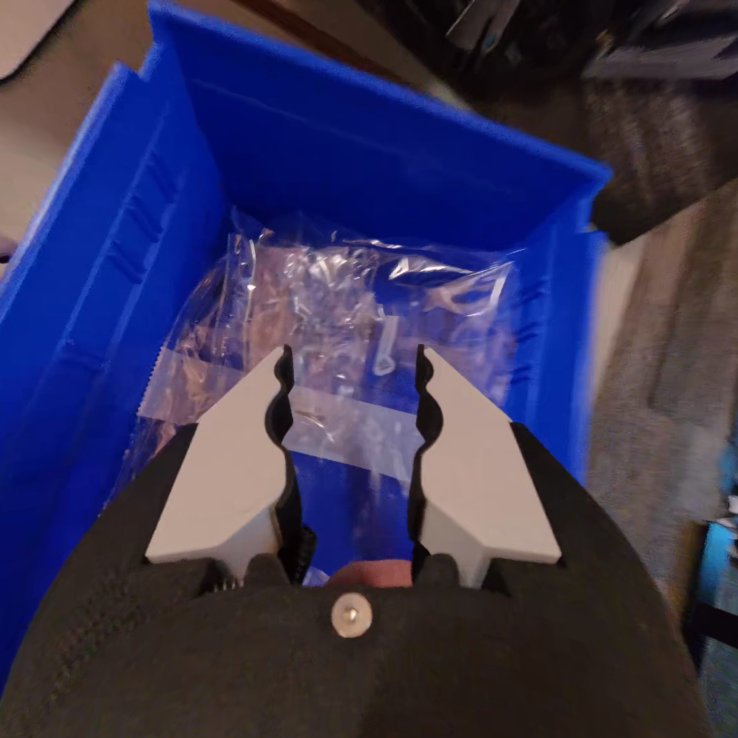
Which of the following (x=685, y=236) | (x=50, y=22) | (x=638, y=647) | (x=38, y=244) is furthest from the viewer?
(x=685, y=236)

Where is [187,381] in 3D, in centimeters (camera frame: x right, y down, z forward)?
(-10.9, 0.8, 19.8)

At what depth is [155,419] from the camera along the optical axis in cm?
18.9

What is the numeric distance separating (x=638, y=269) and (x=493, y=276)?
1.44m

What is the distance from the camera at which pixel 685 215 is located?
1395 mm

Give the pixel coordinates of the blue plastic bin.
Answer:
(257, 152)

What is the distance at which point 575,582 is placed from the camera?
2.26 inches

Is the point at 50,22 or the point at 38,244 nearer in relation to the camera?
the point at 38,244

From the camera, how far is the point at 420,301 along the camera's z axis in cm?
21.8

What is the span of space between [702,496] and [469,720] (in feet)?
5.19

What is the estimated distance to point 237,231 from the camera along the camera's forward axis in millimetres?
207

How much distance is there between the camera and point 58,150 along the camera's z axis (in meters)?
0.22

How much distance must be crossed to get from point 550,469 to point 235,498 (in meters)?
0.07

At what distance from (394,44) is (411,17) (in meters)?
0.02

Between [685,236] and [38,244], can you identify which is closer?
[38,244]

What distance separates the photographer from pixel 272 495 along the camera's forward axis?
6.9cm

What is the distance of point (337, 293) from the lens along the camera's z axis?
0.718ft

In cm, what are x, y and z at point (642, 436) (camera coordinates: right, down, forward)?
(89.5, 22.7, 114.4)
